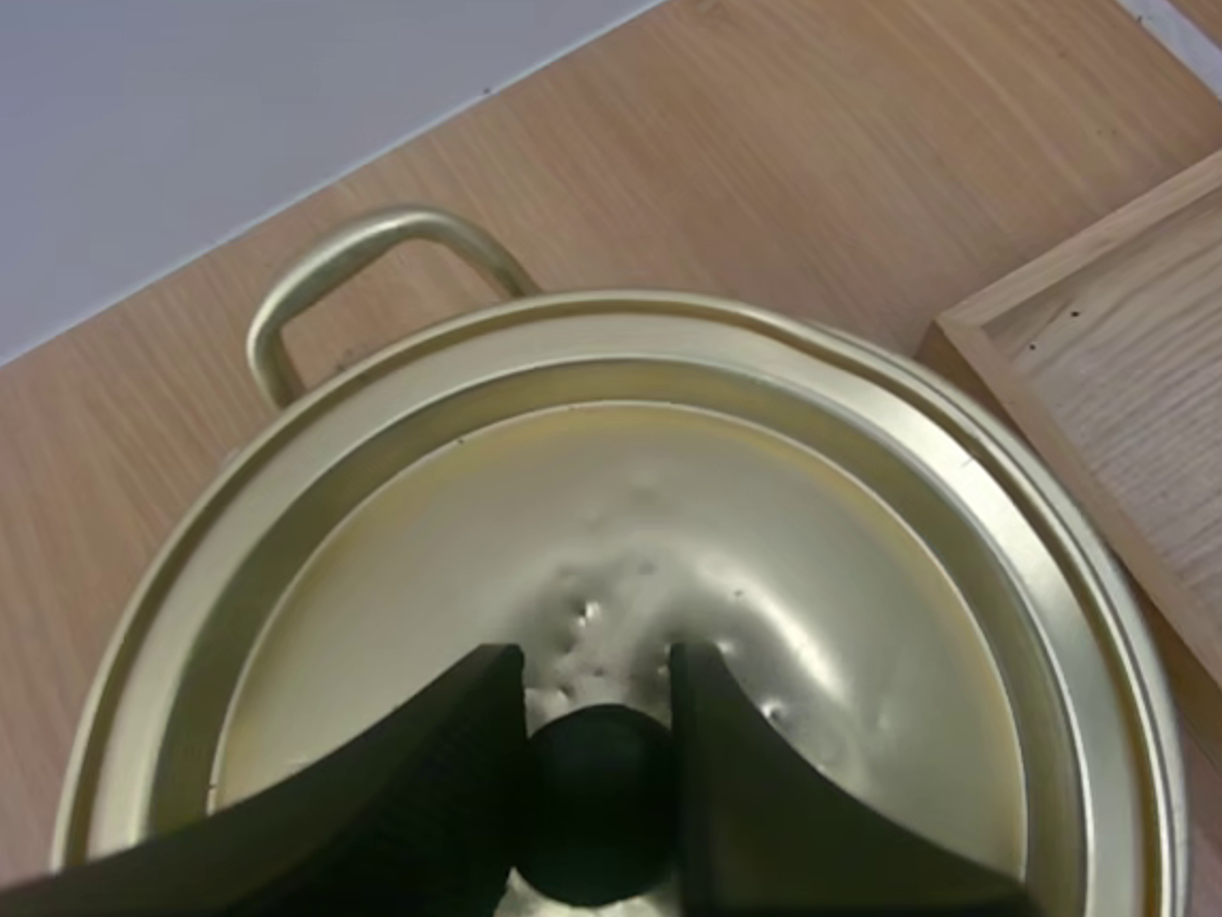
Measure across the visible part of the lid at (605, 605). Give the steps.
Physical span ≈ 16.2 cm
Edge pixels: (163, 553), (1158, 670)
Span in the image = sqrt((1158 - 163)^2 + (670 - 553)^2) = 1002 px
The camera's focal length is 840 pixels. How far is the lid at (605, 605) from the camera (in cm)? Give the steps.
Distance from the camera = focal length * physical span / span in the image = 840 * 16.2 / 1002 = 13.6 cm
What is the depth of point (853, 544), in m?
0.141
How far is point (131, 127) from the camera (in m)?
0.212
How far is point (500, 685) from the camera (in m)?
0.114
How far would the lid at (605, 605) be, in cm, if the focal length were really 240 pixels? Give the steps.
Distance from the camera = focal length * physical span / span in the image = 240 * 16.2 / 1002 = 3.9 cm
